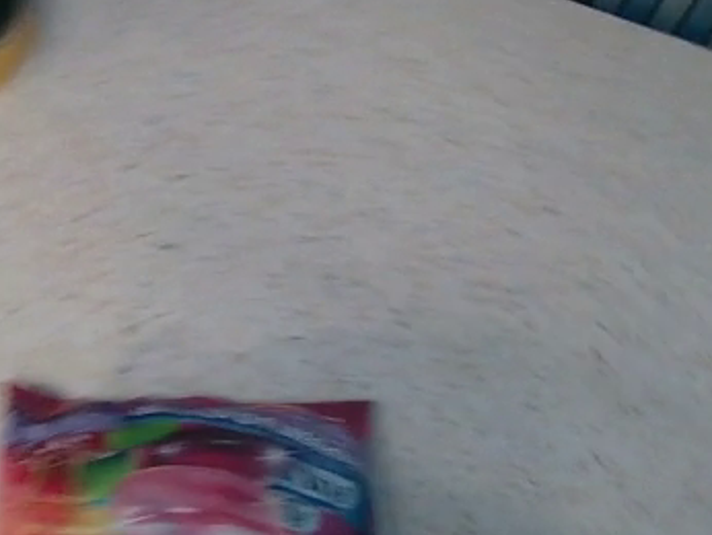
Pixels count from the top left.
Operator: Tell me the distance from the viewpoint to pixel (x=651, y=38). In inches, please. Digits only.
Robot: 20.0
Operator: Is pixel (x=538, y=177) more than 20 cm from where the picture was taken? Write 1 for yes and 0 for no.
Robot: 1
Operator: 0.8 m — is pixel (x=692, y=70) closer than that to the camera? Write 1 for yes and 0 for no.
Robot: 1
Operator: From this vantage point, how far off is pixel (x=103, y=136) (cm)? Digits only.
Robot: 35.5
